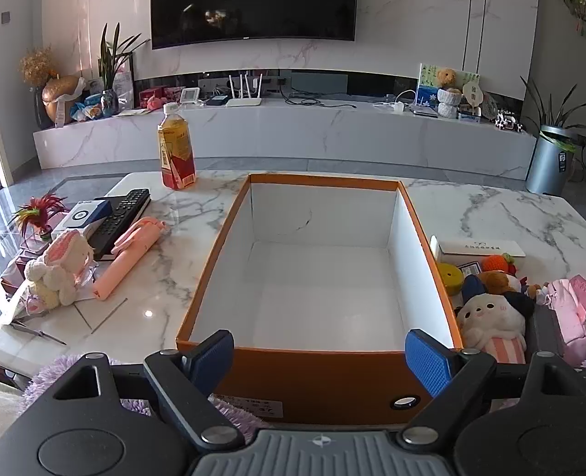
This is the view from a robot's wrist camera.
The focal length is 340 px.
What's the depth of the spot at pixel (348, 36) in this frame?
~164.1 cm
Give a pixel on the tea bottle, and its distance along the optical axis in centimetres. Answer "null" if you can't see it.
(176, 154), 65.0 cm
In this picture, how far from the camera is the pink selfie stick? Answer "null" if you can't see it.
~46.1 cm
Locate an empty orange box with one point. Answer "null" if you can't see it.
(210, 268)
